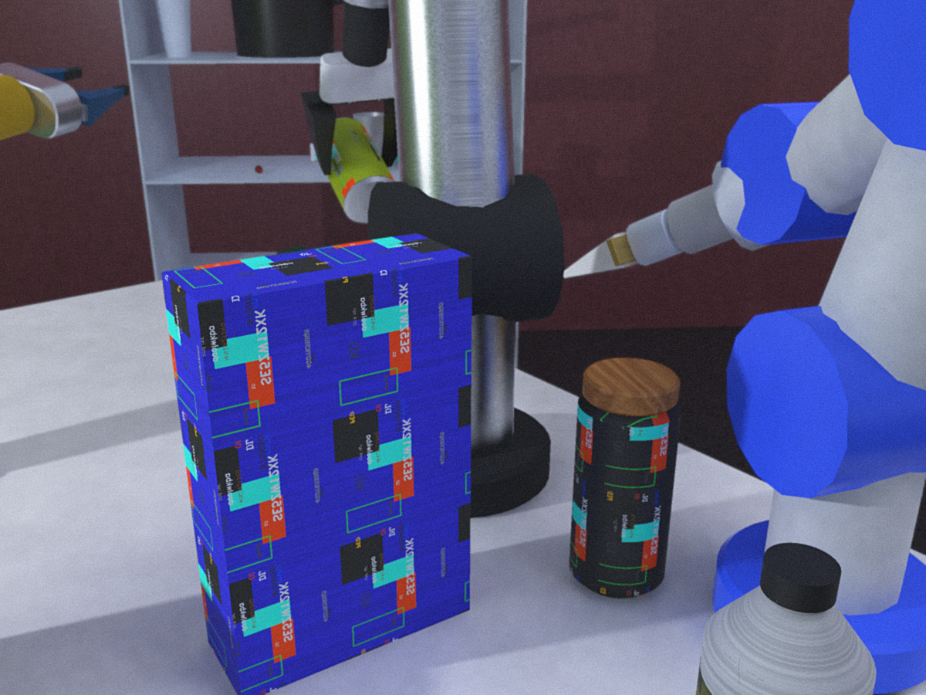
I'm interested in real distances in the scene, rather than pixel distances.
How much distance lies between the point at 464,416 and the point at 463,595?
123 mm

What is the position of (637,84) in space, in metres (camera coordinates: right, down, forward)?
(0.511, -0.768, 2.601)

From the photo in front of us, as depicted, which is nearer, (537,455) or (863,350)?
(863,350)

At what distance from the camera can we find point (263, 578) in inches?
18.41

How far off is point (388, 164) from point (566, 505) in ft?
1.692

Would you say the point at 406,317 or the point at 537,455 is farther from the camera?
the point at 537,455

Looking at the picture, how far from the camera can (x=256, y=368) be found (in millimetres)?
427

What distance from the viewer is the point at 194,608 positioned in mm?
562

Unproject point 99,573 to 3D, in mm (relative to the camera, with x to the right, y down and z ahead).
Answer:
(-244, 151, 596)

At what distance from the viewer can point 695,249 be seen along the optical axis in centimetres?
74.4

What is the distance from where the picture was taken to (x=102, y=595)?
574mm

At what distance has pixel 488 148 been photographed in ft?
1.988

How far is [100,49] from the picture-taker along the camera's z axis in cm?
246.6

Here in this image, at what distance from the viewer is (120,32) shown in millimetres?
2454

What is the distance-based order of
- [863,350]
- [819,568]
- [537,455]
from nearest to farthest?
[819,568], [863,350], [537,455]

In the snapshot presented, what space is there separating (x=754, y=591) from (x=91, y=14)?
255.7 cm

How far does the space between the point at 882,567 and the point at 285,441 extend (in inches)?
13.13
